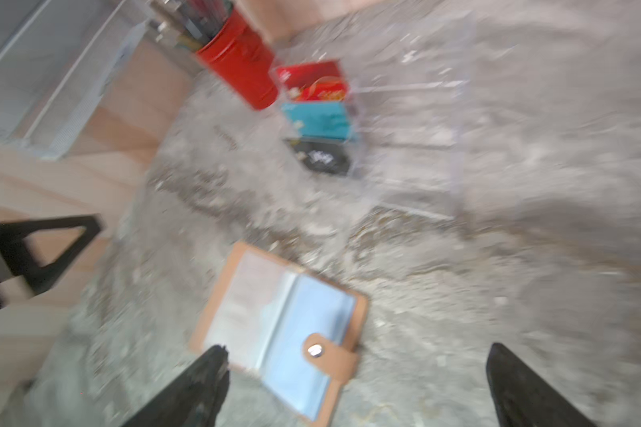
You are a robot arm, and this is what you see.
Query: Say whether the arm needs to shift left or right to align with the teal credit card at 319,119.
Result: I'd say left.
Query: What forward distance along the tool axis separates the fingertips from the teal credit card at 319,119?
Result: Something like 22.7 cm.
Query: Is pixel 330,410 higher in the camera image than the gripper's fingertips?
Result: No.
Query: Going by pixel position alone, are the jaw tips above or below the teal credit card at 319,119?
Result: In the camera image, the jaw tips are below the teal credit card at 319,119.
